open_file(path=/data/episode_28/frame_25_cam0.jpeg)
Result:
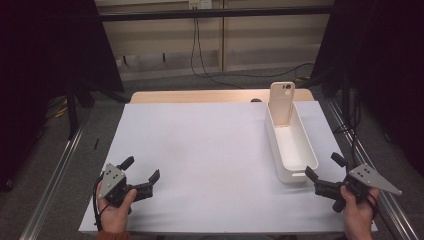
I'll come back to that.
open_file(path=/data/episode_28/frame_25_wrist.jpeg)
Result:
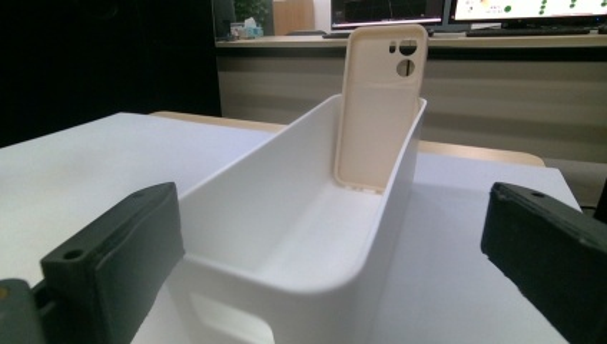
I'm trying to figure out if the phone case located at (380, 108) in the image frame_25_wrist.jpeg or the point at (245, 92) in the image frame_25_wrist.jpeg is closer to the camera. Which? the phone case located at (380, 108) in the image frame_25_wrist.jpeg
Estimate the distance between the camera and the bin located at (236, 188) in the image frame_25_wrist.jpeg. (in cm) 19.6 centimetres
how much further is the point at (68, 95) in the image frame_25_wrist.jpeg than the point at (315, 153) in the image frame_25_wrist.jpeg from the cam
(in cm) 103.0 centimetres
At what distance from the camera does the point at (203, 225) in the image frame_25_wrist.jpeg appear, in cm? 17.3 centimetres
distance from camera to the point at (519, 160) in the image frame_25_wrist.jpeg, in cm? 43.4 centimetres
